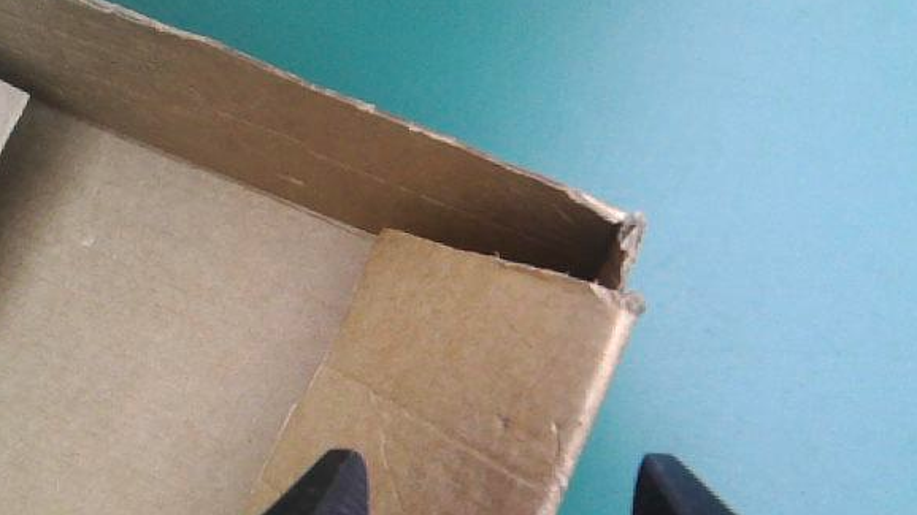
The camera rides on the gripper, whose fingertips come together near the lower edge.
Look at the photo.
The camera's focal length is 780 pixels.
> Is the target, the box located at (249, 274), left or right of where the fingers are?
For the box located at (249, 274), it's left.
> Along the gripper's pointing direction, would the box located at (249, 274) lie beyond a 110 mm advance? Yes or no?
yes
